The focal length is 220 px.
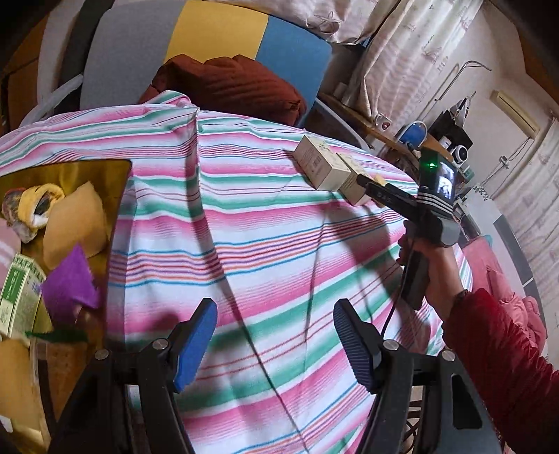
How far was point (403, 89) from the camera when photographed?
100.2 cm

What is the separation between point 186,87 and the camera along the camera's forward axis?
0.464m

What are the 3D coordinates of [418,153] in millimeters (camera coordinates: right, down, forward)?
(1228, -770, 1408)

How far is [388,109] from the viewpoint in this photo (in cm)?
112.7

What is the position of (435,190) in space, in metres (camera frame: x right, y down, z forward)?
(0.190, -0.063, 0.197)

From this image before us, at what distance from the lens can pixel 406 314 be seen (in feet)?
0.836

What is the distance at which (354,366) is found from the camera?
80 millimetres

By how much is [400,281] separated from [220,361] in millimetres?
284

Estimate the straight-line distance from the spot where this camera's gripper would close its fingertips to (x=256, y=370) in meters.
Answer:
0.066

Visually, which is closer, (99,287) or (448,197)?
(99,287)

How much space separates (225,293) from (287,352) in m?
0.072

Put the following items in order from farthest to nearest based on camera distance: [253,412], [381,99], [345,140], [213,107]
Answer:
[381,99], [345,140], [213,107], [253,412]

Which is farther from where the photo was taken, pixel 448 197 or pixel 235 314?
pixel 448 197

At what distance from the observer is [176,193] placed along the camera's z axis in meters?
0.215

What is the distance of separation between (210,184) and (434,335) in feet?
1.337

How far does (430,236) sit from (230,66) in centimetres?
64.3

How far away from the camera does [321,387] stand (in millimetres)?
153

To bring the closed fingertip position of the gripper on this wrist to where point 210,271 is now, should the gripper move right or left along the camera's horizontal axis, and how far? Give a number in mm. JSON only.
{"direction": "left", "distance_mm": 56}

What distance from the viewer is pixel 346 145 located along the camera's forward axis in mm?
560

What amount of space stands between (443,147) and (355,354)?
96.74 inches

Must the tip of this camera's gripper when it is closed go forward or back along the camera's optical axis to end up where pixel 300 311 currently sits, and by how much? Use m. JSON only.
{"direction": "forward", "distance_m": 0.059}

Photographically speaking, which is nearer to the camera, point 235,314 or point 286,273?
point 235,314

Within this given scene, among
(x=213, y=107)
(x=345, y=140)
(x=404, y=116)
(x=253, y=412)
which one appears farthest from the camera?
(x=404, y=116)

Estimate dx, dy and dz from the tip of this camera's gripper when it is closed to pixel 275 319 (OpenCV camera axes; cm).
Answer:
(0.1, 2.9, 4.4)

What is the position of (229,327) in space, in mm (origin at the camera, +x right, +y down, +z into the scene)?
(-36, 66, 159)

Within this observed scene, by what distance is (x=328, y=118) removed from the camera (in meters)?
0.863

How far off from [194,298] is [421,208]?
26.0 cm
